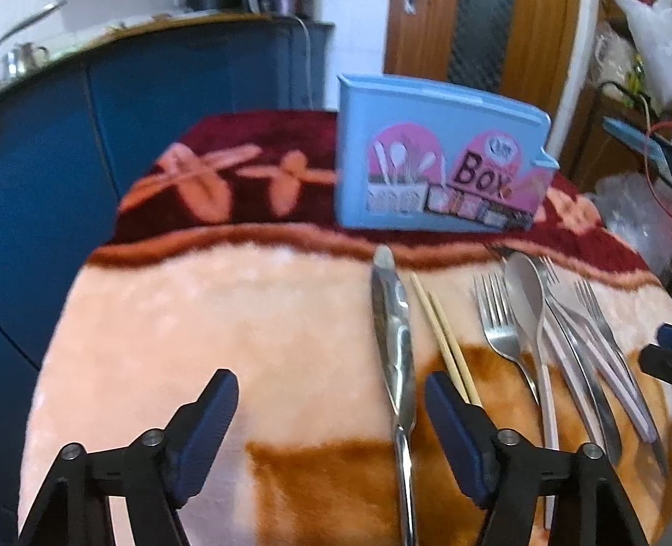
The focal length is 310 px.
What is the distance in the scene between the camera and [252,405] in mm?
130

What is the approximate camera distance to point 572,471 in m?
0.053

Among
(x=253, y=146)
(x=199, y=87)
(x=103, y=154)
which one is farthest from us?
(x=199, y=87)

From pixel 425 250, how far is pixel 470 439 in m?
0.158

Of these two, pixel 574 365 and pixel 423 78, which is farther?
pixel 423 78

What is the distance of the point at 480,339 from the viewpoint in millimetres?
161

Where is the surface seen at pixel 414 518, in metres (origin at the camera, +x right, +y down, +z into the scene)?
(0.032, 0.098, 0.094)

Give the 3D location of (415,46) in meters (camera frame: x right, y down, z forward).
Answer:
(0.346, -1.004, 1.079)

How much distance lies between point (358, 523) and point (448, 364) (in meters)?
0.089

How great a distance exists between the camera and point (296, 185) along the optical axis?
0.883 ft

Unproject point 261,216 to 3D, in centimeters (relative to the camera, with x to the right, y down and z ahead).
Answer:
(-5.9, -4.6, 24.2)

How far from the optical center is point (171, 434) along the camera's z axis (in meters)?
0.068

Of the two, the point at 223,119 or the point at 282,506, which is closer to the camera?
the point at 282,506

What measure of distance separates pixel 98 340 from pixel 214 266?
0.090 m

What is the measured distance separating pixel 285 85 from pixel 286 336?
3.934 feet

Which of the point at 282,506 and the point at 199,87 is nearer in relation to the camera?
the point at 282,506

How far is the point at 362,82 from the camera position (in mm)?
206

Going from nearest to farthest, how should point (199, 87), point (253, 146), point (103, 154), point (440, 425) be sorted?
1. point (440, 425)
2. point (253, 146)
3. point (103, 154)
4. point (199, 87)

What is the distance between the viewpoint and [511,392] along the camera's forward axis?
13.8 centimetres

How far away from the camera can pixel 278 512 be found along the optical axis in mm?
97

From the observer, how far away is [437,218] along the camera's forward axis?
0.753 ft

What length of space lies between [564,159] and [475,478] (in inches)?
60.26

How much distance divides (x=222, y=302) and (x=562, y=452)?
174mm
